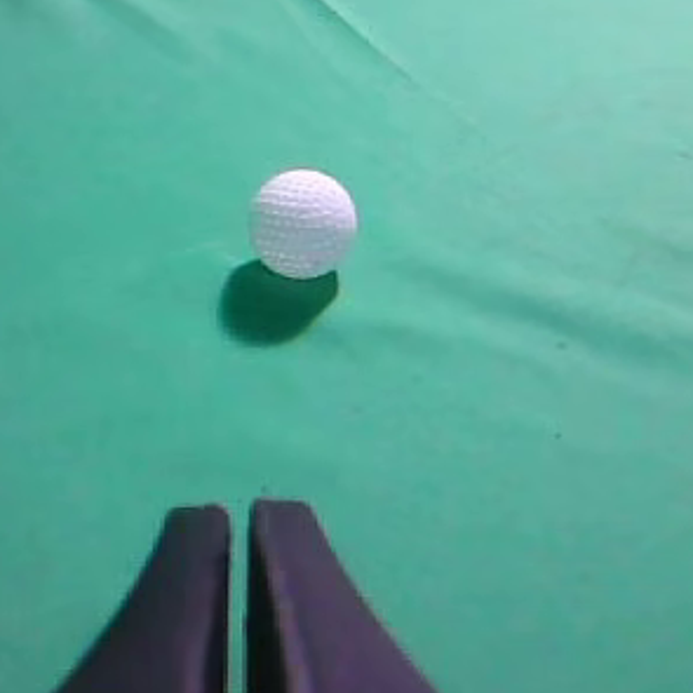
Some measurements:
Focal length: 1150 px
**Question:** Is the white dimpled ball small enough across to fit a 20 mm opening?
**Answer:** No

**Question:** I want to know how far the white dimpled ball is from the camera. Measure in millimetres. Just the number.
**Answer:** 410

